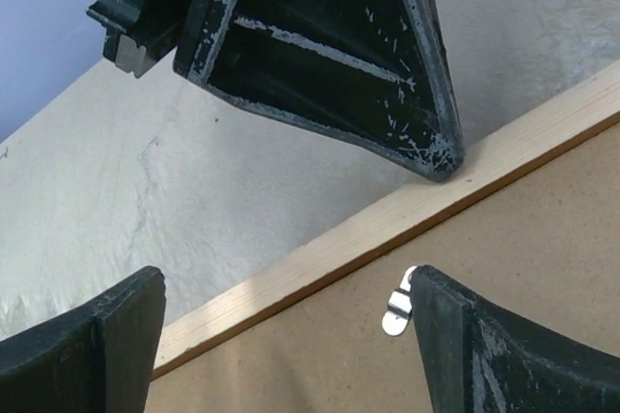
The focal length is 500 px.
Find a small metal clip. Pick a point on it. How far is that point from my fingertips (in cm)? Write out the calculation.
Where the fingertips would meet: at (288, 275), depth ≈ 15.0 cm
Small metal clip: at (397, 314), depth ≈ 16.1 cm
Forward = object depth - fingertip depth = 16.1 - 15.0 = 1.1 cm
Right of the fingertips ≈ 3.5 cm
Down from the fingertips ≈ 1.4 cm
Distance = √(forward² + right² + down²) = √(1.1² + 3.5² + 1.4²) = 3.9 cm
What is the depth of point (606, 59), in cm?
16.2
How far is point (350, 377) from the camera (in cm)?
16.2
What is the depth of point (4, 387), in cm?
6.7
